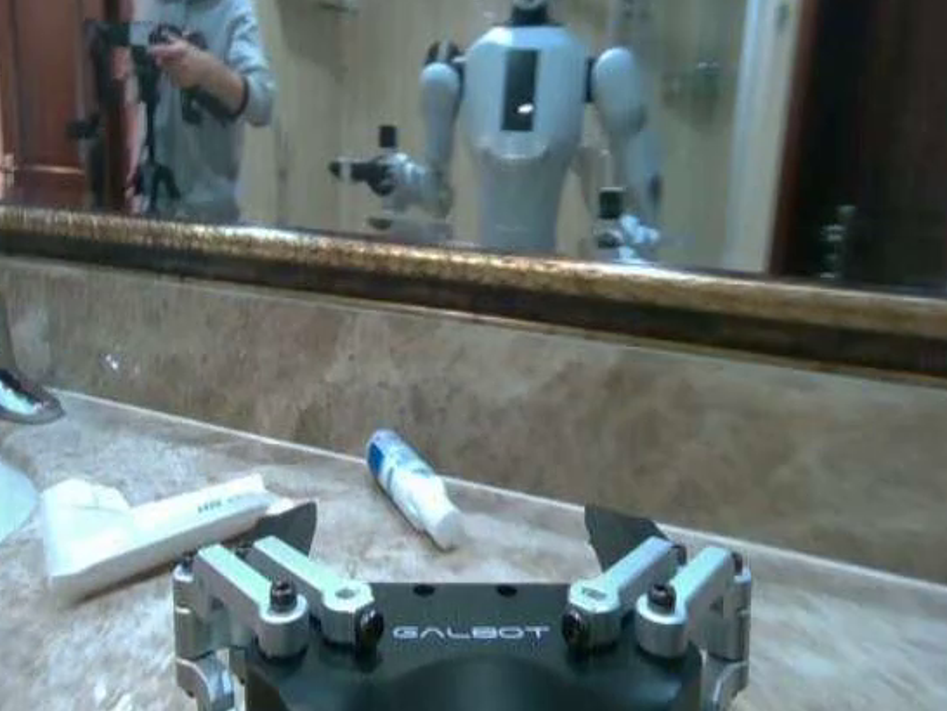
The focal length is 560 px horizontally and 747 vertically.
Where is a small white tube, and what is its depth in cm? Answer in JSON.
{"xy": [415, 489], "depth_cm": 48.7}
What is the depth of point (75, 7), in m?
2.194
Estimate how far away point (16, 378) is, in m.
0.650
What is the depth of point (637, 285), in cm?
48.7
